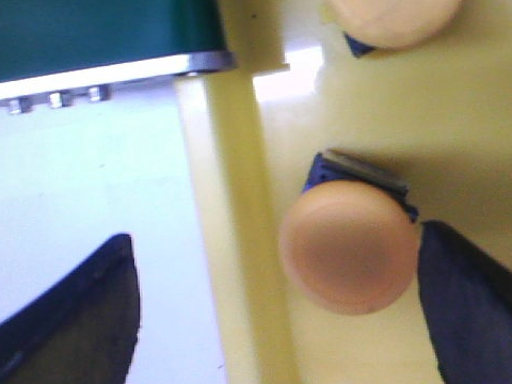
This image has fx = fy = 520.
[INFO] the yellow tray seen at [490, 139] left/right from fingers: 0.082 m to the right
